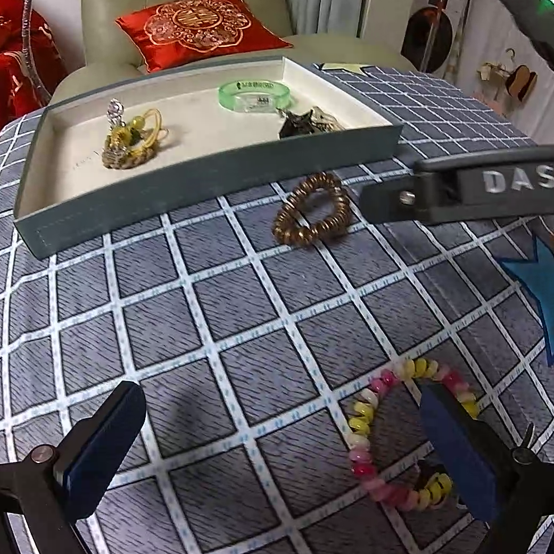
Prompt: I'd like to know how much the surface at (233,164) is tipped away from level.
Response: 86 deg.

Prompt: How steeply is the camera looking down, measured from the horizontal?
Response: 52 deg.

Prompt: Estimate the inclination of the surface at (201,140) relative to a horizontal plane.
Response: 1 deg.

